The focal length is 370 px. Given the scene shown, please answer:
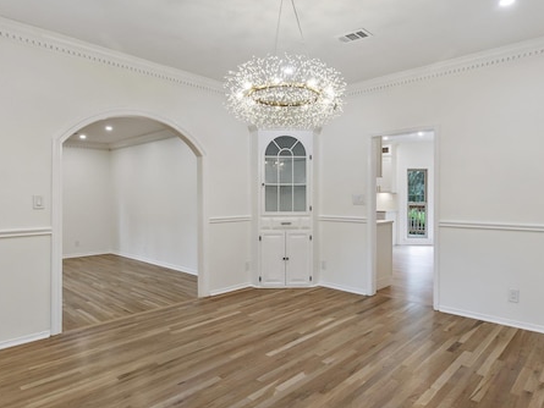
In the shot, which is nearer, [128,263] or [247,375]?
[247,375]

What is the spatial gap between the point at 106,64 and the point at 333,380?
384 centimetres

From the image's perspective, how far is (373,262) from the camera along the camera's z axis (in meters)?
5.01

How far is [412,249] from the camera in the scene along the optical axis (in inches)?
359

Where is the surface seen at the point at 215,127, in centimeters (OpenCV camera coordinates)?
(-77, -106, 510)

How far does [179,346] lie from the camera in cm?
341

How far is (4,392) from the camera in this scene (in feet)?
8.73

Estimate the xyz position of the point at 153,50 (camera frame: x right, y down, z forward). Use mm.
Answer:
(-1278, -1664, 4010)

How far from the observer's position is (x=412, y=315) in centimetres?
414

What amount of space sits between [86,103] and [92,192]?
5.33m

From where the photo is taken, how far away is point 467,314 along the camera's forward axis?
4119mm

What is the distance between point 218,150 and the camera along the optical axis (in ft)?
16.8

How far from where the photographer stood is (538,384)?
8.62 feet

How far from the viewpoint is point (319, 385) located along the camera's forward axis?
2.67m

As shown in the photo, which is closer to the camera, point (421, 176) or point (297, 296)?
point (297, 296)

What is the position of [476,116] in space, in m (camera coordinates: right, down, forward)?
(2.30, -0.98, 4.04)

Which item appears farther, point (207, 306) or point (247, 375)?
point (207, 306)

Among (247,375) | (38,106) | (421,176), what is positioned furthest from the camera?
(421,176)

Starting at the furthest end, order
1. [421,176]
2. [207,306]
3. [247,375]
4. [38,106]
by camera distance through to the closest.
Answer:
[421,176]
[207,306]
[38,106]
[247,375]

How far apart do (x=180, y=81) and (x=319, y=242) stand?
2.98 metres

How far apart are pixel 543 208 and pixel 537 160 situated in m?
0.49

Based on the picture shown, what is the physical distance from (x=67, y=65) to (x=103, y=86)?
1.21ft

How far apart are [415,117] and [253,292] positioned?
3177mm
